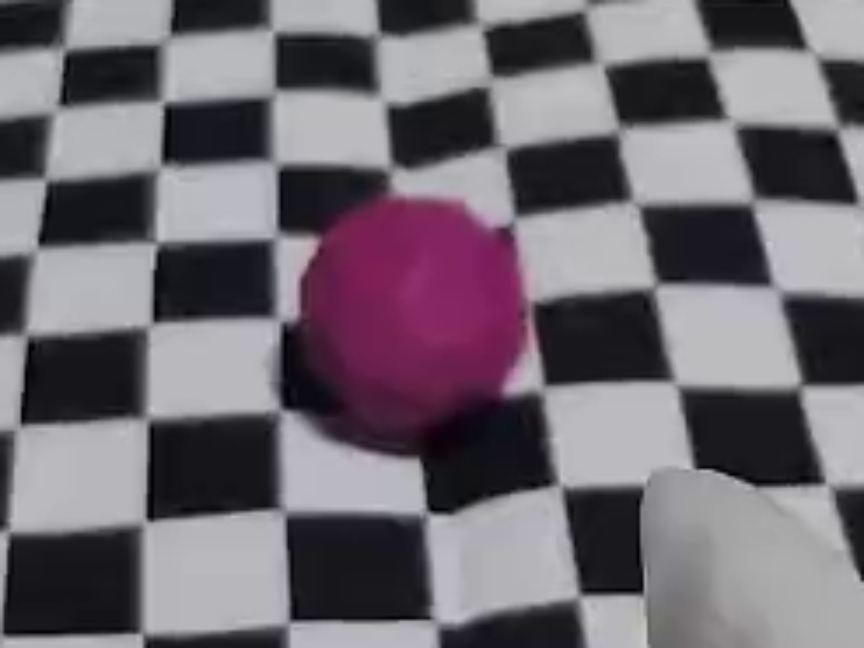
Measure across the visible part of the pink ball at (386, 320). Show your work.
True size ≈ 3.2 cm
Edge pixels: (299, 320), (526, 320)
Size in pixels = 526 - 299 = 227 px
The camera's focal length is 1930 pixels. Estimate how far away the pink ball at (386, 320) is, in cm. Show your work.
Distance from the camera = focal length × true size / size in pixels = 1930 × 3.2 / 227 = 27.2 cm
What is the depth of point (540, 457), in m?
0.276
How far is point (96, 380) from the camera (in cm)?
29.0
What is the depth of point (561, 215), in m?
0.319
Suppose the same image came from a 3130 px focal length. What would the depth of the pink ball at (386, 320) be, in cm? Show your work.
Distance from the camera = focal length × true size / size in pixels = 3130 × 3.2 / 227 = 44.1 cm
